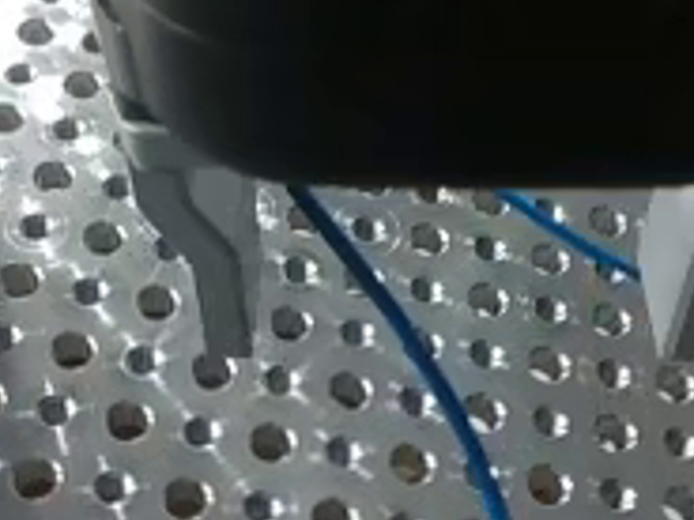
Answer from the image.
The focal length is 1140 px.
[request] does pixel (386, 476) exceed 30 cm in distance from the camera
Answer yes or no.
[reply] no
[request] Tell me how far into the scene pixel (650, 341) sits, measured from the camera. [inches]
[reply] That's 10.0 in.
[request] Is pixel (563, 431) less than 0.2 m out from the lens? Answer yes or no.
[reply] no
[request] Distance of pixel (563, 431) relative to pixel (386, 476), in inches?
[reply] Estimated: 1.6 in.
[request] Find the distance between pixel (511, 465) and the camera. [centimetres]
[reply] Looks like 23.1 cm.
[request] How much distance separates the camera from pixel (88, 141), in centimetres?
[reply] 26.3 cm or so.
